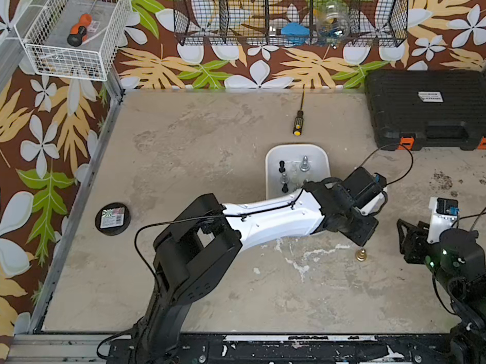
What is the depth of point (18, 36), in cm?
73.9
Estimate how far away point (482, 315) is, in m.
0.59
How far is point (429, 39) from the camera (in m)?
1.12
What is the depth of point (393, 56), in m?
1.18
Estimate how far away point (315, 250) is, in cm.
90.6
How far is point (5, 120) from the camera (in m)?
0.76
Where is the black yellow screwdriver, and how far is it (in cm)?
(298, 130), 111.1 cm
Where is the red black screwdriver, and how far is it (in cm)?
(79, 32), 81.2 cm
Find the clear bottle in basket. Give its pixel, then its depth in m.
(332, 24), 0.987 m
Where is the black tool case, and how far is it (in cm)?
(419, 110), 111.1 cm
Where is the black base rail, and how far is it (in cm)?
(423, 362), 75.3 cm
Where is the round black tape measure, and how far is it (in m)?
(111, 218), 0.932 m
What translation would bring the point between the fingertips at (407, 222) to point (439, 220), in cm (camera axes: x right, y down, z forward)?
2.8, -2.9, -10.4
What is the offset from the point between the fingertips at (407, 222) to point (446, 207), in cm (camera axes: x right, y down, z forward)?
3.2, -5.9, -12.3
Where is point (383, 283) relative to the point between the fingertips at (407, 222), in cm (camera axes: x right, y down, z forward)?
-5.1, 14.1, 1.3
